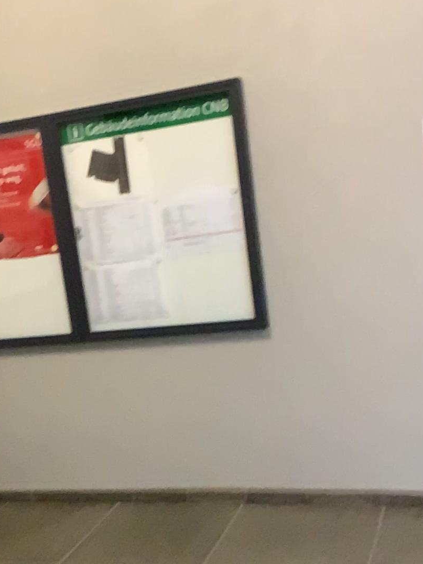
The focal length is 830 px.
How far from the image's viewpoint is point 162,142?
3.93 m

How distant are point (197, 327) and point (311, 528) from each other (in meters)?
1.07

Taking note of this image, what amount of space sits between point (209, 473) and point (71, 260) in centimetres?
126

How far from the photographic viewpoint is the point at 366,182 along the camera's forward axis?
3680mm

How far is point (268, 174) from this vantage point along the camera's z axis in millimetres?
3799

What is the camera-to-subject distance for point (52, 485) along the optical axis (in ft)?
14.4

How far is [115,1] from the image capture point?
3.90m

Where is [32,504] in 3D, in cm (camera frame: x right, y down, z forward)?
(-95, 118, 432)

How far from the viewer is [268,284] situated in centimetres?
388

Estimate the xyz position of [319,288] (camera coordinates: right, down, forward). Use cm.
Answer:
(49, 3, 381)

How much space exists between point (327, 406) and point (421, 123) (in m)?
1.31

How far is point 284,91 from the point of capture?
373cm

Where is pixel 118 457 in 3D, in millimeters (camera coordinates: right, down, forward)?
(-477, 905, 4237)

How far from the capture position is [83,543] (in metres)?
3.77

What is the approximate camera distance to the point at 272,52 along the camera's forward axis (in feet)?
12.2

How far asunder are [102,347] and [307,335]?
1039 mm
